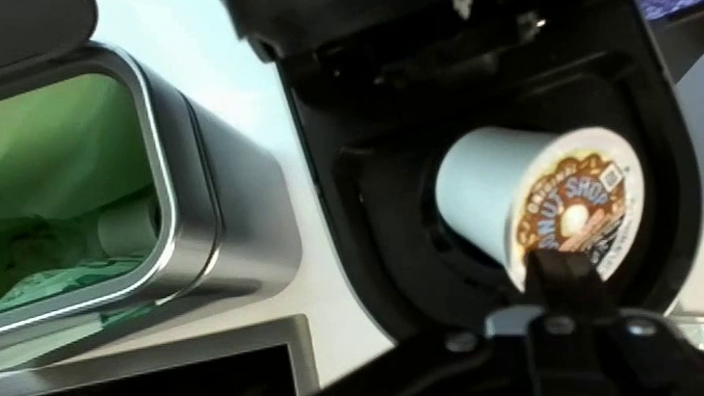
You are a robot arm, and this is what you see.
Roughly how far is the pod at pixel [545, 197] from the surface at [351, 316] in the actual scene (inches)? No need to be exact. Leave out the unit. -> 14
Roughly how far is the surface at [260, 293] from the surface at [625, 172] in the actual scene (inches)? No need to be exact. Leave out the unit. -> 14
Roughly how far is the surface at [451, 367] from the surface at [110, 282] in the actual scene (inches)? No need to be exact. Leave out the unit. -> 10
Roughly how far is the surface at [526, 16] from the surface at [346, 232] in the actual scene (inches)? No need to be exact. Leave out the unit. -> 3
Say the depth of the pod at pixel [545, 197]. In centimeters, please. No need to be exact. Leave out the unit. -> 18
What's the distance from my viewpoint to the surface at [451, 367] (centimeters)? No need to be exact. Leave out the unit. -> 11
